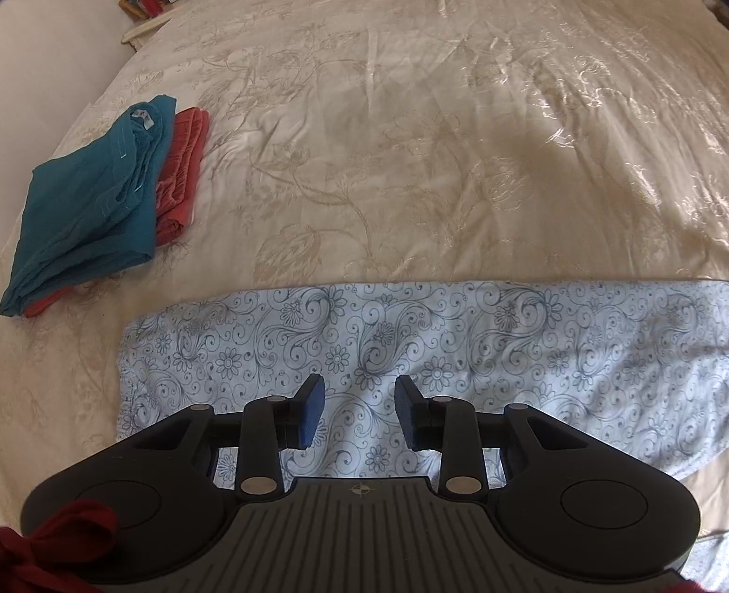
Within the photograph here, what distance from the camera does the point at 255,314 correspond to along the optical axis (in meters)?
0.225

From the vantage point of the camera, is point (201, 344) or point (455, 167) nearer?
point (201, 344)

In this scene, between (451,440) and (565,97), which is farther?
(565,97)

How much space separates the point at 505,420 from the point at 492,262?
5.88 inches

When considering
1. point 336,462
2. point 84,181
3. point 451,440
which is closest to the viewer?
point 451,440

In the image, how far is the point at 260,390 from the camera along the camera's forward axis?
0.689 feet

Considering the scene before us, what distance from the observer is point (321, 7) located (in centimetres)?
40.2

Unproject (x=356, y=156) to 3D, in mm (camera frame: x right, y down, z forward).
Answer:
(-6, -113, 265)

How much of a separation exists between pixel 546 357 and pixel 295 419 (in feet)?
0.544

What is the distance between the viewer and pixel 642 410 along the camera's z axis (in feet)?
0.550

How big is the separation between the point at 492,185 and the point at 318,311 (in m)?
0.157

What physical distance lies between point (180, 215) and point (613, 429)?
374 mm

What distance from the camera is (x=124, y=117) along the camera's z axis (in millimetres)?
274

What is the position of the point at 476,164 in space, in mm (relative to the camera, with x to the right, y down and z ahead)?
(87, -103, 247)

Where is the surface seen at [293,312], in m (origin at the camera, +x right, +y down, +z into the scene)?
(-0.046, 0.010, 0.223)

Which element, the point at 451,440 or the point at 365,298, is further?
the point at 365,298

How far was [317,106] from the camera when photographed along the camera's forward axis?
30.2 centimetres

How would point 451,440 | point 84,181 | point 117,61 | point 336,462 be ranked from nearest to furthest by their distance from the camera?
point 451,440
point 336,462
point 84,181
point 117,61

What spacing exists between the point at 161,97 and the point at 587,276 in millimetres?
464

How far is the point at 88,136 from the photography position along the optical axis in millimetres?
389

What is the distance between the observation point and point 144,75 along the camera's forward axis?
410mm

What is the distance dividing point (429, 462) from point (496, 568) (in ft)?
0.489

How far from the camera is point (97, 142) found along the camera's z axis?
270 millimetres
